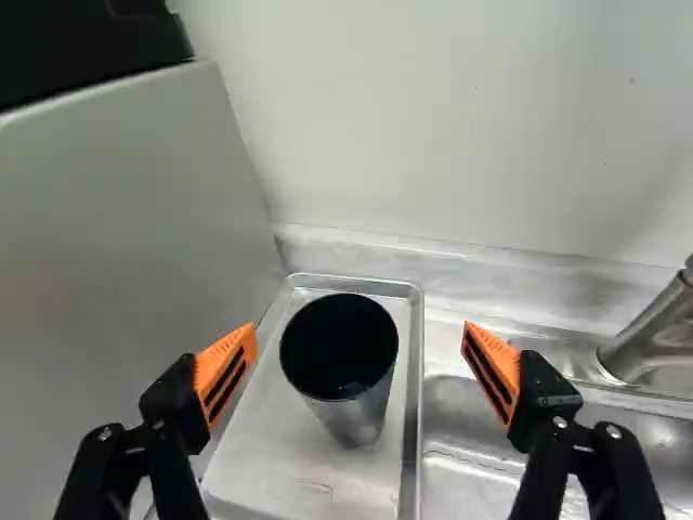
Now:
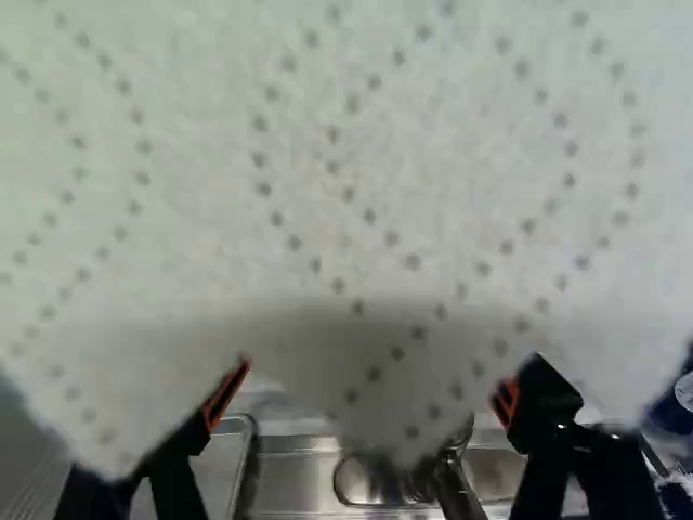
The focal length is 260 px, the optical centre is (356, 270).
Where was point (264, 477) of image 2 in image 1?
[435, 335]
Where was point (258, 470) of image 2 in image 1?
[428, 329]
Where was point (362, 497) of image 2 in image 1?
hidden
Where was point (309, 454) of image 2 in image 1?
hidden
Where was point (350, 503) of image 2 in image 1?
hidden
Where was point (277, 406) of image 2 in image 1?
[450, 280]
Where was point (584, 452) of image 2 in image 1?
on the gripper
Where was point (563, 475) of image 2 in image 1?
on the gripper
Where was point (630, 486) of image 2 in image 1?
on the gripper
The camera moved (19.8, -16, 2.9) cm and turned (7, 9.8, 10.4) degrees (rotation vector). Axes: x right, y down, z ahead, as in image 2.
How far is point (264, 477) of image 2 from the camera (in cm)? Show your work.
Same point in image 1: (435, 335)
Lens distortion: small
With the camera's turn undone = (435, 335) rotated by (-7, -9.8, -10.4) degrees = (404, 355)
Parallax in x = 404 − 264 = 140 px
Pixels from centre = 404 − 356 = 48 px
Depth = (focal length × move right − pixels from centre × move ahead) / parallax = (260 × 19.8 − 48 × 2.9) / 140 = (5148 − 139.2) / 140 = 5008.8 / 140 = 35.8 cm
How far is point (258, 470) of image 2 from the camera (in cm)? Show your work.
Same point in image 1: (428, 329)
Lens distortion: small
With the camera's turn undone = (428, 329) rotated by (-7, -9.8, -10.4) degrees = (396, 350)
Parallax in x = 396 − 258 = 138 px
Pixels from centre = 396 − 356 = 40 px
Depth = (focal length × move right − pixels from centre × move ahead) / parallax = (260 × 19.8 − 40 × 2.9) / 138 = (5148 − 116) / 138 = 5032 / 138 = 36.5 cm
